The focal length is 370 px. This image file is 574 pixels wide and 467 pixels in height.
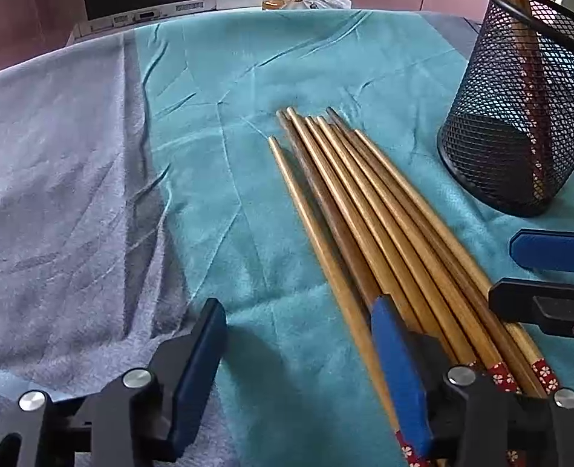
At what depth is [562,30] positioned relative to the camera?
14.5 cm

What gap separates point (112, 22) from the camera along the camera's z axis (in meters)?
1.843

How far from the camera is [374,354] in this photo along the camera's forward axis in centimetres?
12.3

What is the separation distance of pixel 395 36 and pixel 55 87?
0.267m

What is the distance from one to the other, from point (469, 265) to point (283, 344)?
0.084 metres

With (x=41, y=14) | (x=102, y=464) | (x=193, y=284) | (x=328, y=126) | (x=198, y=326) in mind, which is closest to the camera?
(x=102, y=464)

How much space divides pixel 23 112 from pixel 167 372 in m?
0.211

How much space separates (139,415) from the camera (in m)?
0.066

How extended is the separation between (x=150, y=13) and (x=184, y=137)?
2286 millimetres

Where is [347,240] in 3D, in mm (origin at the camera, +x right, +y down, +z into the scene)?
(25, 3, 151)

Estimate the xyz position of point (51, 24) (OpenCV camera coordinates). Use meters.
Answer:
(-1.176, -1.002, 1.348)

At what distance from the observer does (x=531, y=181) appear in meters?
0.155

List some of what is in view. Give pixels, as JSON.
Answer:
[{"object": "mesh cup", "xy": [536, 122]}]

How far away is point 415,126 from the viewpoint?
8.06 inches

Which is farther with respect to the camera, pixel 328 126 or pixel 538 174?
pixel 328 126

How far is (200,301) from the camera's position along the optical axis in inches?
5.19

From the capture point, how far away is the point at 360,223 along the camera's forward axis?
0.514 ft
